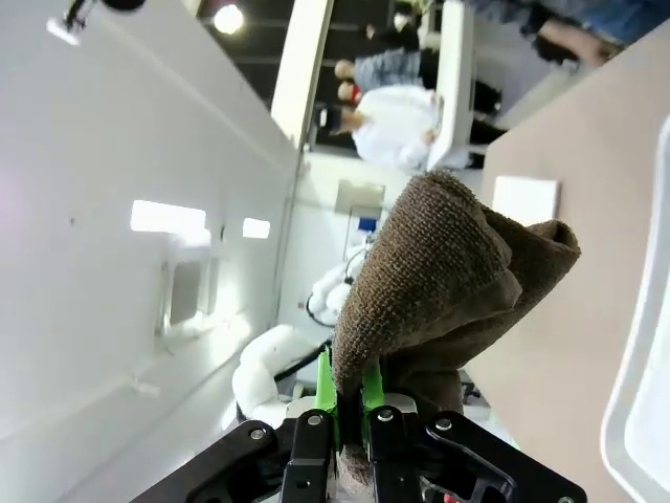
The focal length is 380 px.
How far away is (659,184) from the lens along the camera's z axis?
0.266 metres

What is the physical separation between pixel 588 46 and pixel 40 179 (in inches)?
81.23

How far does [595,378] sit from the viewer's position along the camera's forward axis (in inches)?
14.52

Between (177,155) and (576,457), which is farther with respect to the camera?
(177,155)

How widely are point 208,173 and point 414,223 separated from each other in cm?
329.7

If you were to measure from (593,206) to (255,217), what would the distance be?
13.769ft

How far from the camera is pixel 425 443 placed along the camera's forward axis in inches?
3.69

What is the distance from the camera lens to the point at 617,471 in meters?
0.241

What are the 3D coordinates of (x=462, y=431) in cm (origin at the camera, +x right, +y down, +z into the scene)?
(3.4, 4.6, 9.2)

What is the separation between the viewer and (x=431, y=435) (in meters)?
0.093

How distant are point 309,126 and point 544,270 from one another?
236.19 inches

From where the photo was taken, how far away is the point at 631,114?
1.118 ft

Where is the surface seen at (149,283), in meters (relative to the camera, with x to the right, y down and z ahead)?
(-1.306, 0.172, 2.460)

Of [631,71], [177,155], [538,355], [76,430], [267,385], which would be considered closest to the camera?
[631,71]

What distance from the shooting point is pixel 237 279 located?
13.322ft

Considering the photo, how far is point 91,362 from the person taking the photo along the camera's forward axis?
73.73 inches

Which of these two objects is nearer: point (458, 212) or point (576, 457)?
point (458, 212)

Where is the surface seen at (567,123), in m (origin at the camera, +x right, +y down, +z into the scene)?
(0.383, -0.223, 0.520)

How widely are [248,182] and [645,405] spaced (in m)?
4.076

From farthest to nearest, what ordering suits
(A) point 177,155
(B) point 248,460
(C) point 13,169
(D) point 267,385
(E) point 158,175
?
(A) point 177,155 > (E) point 158,175 > (C) point 13,169 > (D) point 267,385 > (B) point 248,460

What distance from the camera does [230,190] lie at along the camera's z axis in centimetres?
363.1

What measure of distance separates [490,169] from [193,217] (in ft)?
8.415

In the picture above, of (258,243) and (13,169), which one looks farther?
(258,243)
